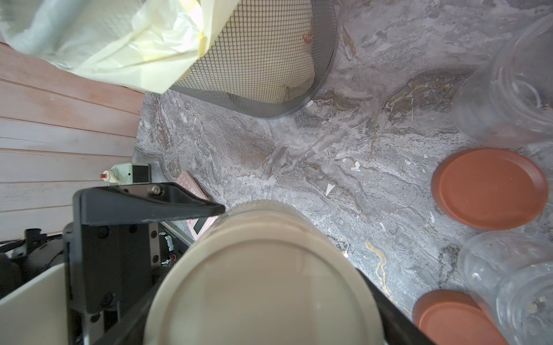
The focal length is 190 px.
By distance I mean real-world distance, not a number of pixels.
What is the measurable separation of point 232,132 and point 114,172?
0.341m

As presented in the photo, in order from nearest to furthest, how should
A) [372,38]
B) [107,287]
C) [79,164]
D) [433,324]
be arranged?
[107,287] → [433,324] → [372,38] → [79,164]

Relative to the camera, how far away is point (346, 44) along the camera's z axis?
0.289 meters

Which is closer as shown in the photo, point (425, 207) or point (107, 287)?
point (107, 287)

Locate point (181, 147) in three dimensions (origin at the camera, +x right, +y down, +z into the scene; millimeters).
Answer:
(-204, -52, 472)

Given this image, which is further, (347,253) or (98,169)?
(98,169)

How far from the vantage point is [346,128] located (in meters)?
0.290

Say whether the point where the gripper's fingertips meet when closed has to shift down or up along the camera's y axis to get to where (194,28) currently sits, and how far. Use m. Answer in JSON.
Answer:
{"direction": "up", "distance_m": 0.121}

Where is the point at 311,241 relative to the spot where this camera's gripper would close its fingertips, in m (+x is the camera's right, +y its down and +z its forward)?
(0.014, -0.029, -0.033)

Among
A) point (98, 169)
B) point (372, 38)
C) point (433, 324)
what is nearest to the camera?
point (433, 324)

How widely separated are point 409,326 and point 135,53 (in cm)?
17.5

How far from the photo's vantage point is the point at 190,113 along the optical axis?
0.457 m

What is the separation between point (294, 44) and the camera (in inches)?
8.81

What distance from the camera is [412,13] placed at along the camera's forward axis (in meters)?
0.250

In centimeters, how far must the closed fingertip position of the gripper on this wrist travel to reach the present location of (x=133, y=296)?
10.7

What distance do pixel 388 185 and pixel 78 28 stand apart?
0.324 m

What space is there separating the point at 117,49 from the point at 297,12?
178 mm

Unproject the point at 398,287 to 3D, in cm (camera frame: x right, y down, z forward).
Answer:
(17.9, 14.7, 25.8)

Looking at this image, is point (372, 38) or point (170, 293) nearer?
point (170, 293)

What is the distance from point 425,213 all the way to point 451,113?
0.118 meters

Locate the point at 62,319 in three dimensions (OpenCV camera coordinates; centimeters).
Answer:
(-12.2, 8.5, 11.7)

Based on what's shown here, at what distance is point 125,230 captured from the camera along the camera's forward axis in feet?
0.444

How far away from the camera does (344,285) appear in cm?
6.5

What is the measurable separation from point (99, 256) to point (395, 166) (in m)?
0.318

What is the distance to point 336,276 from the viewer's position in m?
0.065

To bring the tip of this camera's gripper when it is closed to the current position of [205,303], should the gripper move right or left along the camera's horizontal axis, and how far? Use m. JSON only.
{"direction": "left", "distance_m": 0.020}

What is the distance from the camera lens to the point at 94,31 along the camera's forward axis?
102 mm
